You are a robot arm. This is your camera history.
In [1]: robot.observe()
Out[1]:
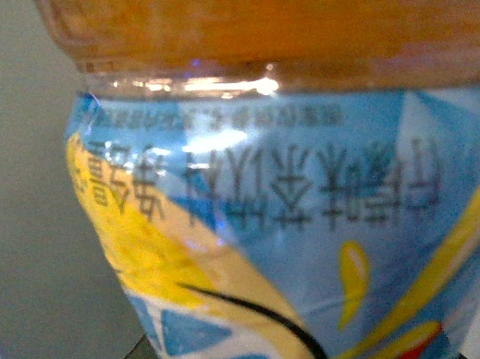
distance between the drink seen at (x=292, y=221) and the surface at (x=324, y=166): 2.1 cm.
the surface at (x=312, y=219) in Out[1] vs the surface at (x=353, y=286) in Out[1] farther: The surface at (x=312, y=219) in Out[1].
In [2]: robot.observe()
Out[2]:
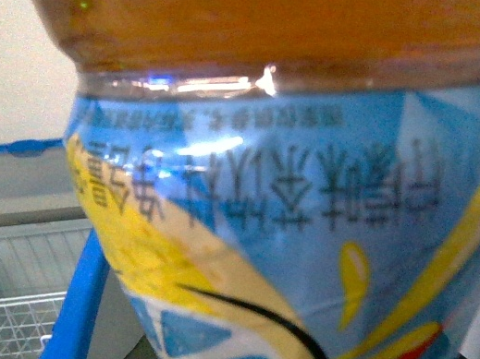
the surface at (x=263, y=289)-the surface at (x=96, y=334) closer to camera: The surface at (x=263, y=289).
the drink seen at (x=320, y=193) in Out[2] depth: 5.2 cm.
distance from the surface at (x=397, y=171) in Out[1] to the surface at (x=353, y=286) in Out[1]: 4.4 cm.
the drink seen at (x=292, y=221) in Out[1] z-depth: 10.9 cm.
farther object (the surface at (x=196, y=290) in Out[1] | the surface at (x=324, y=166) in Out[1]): The surface at (x=324, y=166) in Out[1].
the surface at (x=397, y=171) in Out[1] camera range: 11.4 cm.
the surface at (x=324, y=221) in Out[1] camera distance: 10.7 cm.
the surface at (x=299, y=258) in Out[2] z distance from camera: 6.2 cm.
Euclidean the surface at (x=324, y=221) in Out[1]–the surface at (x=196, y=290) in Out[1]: 4.5 cm.
